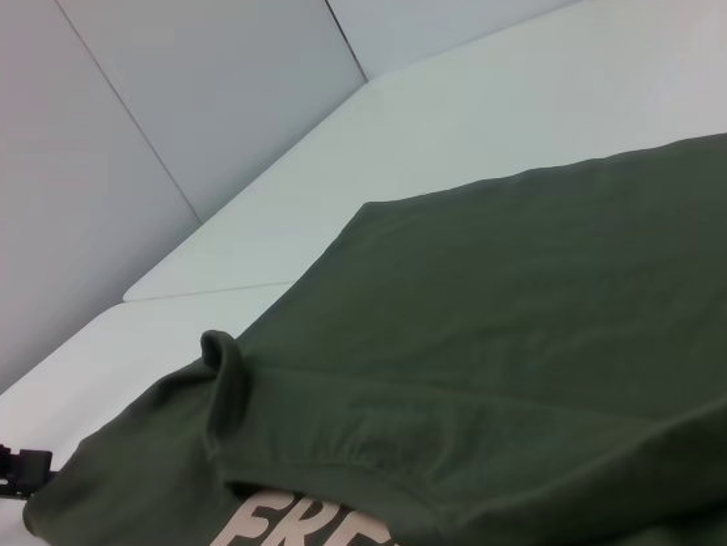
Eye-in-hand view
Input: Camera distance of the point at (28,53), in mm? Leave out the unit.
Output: 946
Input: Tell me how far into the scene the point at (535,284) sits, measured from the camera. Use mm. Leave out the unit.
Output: 488
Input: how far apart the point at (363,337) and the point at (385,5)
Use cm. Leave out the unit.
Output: 81.2
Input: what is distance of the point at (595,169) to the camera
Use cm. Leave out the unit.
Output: 58.6
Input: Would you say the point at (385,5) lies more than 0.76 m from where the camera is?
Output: yes
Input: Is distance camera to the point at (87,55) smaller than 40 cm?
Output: no
